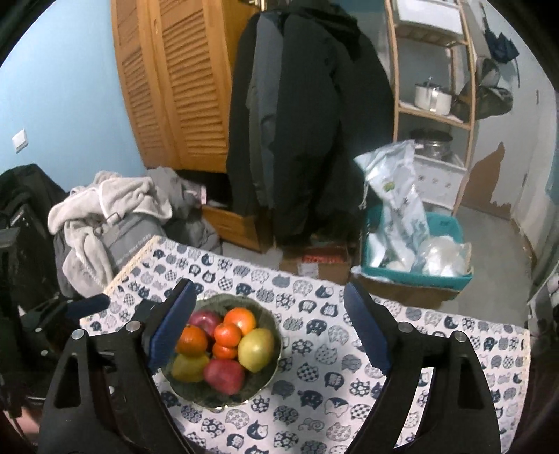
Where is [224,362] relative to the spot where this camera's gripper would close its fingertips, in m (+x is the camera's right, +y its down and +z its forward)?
(-0.077, 0.189, 0.171)

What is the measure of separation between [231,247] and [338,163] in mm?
738

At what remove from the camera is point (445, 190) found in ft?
1.816

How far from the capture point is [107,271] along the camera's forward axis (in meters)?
0.499

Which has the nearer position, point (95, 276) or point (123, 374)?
point (123, 374)

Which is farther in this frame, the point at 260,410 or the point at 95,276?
the point at 95,276

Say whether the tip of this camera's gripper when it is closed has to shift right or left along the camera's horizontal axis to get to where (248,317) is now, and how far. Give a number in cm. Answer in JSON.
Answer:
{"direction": "left", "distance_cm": 4.1}

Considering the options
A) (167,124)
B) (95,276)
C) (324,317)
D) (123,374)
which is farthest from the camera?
(167,124)

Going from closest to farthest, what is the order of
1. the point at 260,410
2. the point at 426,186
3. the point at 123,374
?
the point at 123,374 < the point at 260,410 < the point at 426,186

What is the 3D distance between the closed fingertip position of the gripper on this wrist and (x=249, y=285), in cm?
36.9

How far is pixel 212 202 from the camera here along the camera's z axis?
3.532 feet

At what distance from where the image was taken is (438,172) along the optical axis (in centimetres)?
53.7

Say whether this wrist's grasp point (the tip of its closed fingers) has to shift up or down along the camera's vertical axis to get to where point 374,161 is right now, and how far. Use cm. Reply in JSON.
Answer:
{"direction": "up", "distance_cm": 19.3}

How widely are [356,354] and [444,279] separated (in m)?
0.332

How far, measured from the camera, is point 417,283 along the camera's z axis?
1.511 ft

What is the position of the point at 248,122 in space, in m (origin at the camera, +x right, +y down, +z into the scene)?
(-0.064, -0.301, 0.574)

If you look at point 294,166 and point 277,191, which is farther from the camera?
point 277,191

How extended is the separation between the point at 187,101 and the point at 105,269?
2.184 ft

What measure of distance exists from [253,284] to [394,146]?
50.1 centimetres

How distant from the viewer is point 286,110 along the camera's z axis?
0.488m

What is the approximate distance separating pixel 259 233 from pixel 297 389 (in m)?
0.739

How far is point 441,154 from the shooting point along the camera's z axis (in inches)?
23.01

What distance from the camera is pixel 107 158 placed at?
876 mm

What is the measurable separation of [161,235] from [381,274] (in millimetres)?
704

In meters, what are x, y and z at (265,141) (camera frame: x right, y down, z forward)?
(-0.013, -0.232, 0.565)

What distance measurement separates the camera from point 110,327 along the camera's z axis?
15.77 inches

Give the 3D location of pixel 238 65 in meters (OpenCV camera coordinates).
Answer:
(-0.098, -0.492, 0.524)
